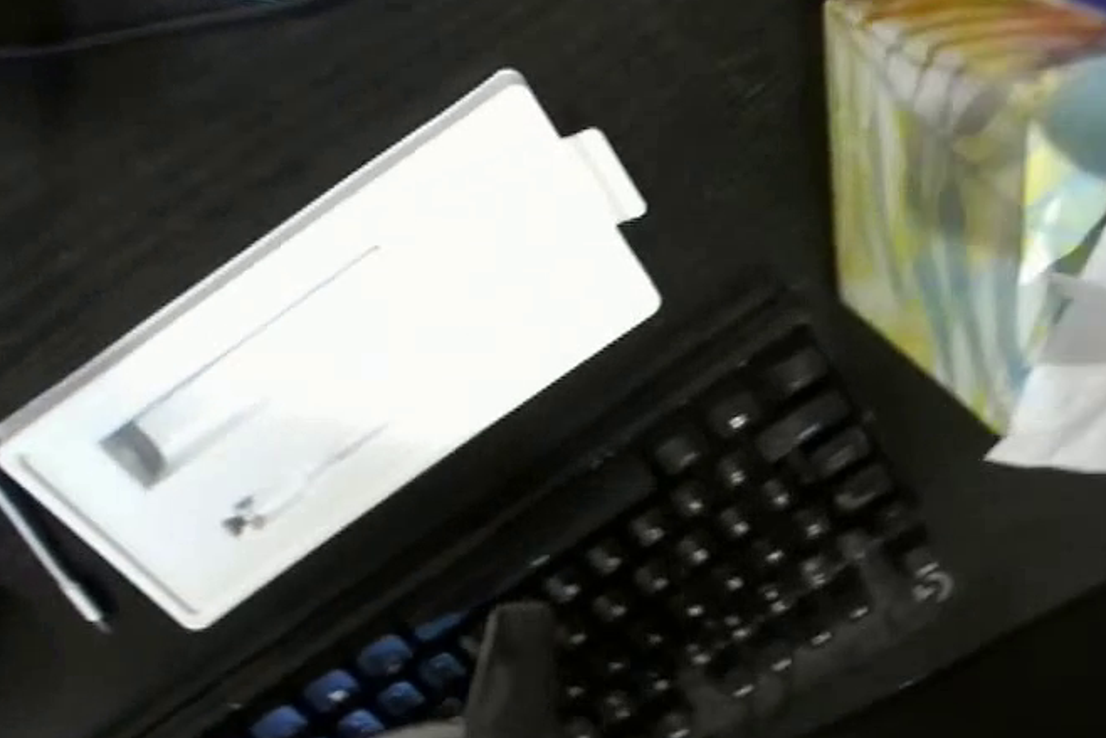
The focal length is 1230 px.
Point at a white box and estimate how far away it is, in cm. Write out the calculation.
Position in the image: (458, 328)
Edges: (85, 538), (599, 177)
Apparent size = sqrt((599 - 85)^2 + (538 - 177)^2) = 628 px
Actual size: about 21.6 cm
Distance = focal length * actual size / apparent size = 1230 * 21.6 / 628 = 42.3 cm
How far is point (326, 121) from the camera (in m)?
0.390
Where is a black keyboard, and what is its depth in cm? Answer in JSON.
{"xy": [708, 545], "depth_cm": 47.0}
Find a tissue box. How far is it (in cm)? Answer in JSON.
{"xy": [943, 194], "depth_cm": 37.0}
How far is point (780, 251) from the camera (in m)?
0.461
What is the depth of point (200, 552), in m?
0.441
